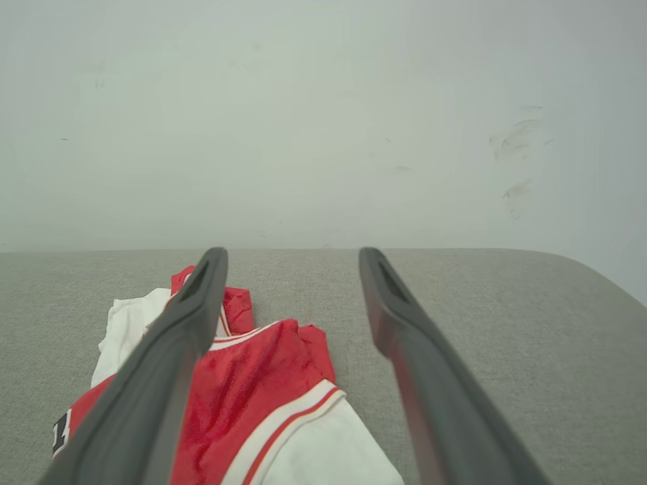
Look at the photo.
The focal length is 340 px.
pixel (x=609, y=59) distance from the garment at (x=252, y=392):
27.8 inches.
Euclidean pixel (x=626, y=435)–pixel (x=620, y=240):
22.8 inches.
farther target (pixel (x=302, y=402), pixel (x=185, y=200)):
Pixel (x=185, y=200).
